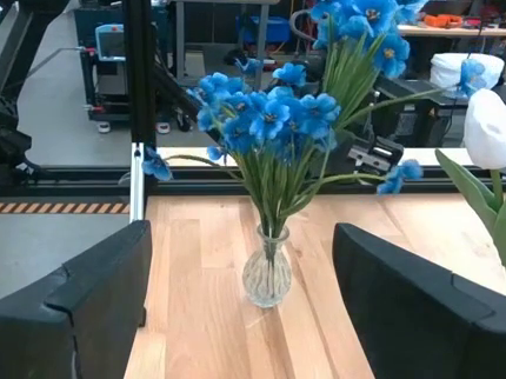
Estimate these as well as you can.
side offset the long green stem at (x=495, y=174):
right by 6.7 in
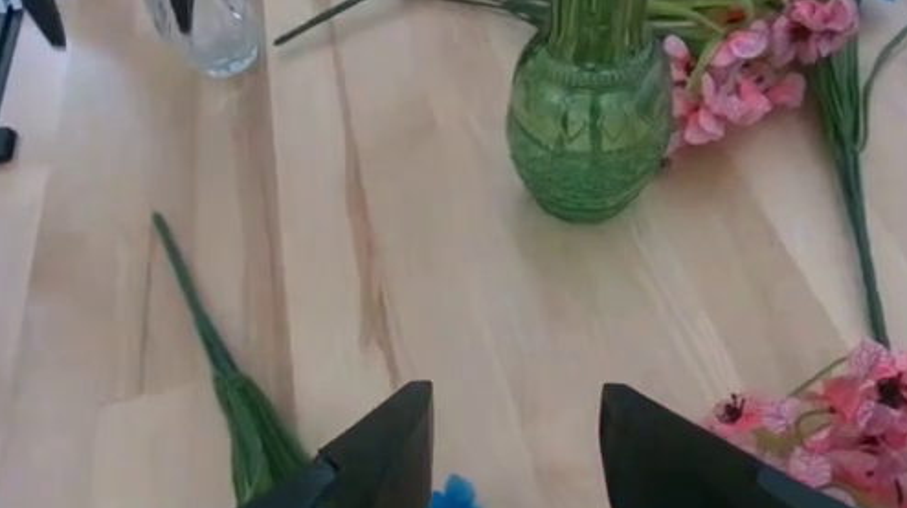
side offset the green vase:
right by 1.5 in
